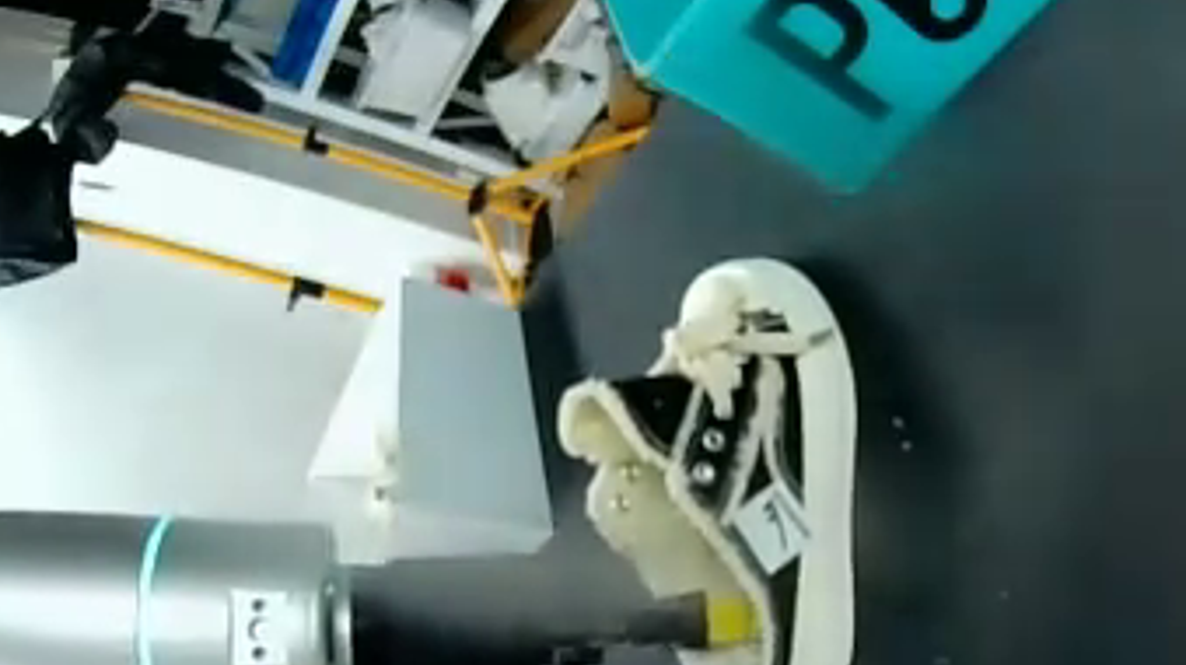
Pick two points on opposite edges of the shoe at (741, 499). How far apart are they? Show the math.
Real size ≈ 13.0 cm
Edges: (615, 546), (851, 459)
Size in pixels = √((851 - 615)² + (546 - 459)²) = 252 px
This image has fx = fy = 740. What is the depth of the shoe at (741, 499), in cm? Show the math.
Depth = focal length × real size / size in pixels = 740 × 13.0 / 252 = 38.2 cm
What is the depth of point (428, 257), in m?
2.48
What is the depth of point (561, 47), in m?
2.14
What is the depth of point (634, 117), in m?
2.20
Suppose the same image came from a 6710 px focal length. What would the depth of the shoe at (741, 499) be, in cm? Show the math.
Depth = focal length × real size / size in pixels = 6710 × 13.0 / 252 = 346.2 cm
